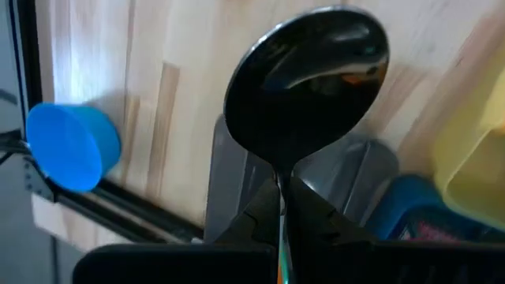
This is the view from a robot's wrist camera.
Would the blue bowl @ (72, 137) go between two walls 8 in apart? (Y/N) Y
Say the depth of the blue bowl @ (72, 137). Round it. 14 in or so.
